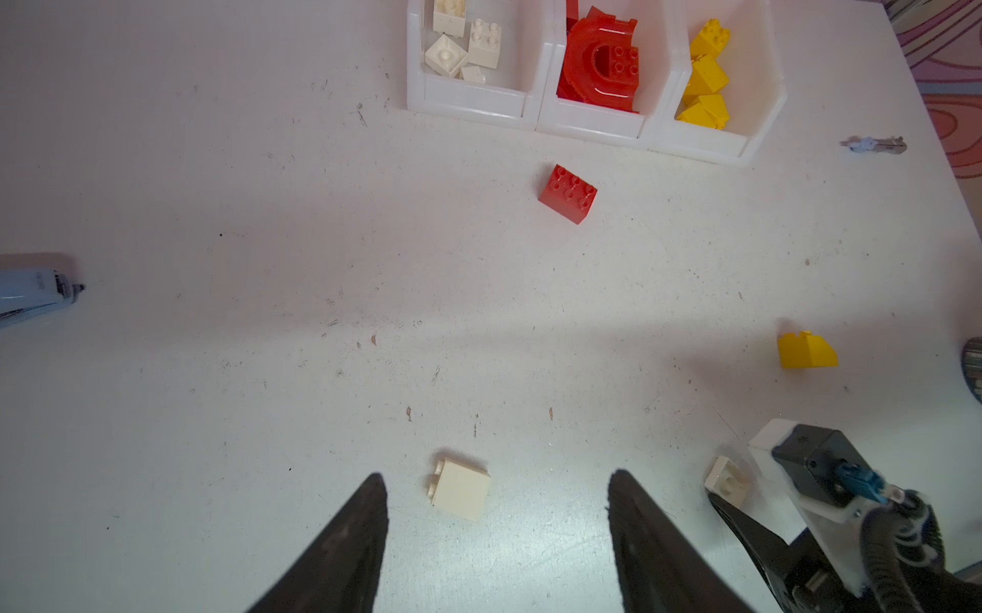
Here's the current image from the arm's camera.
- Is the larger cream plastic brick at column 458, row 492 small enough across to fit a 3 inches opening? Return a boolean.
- True
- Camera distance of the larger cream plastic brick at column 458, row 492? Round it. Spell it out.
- Ten inches
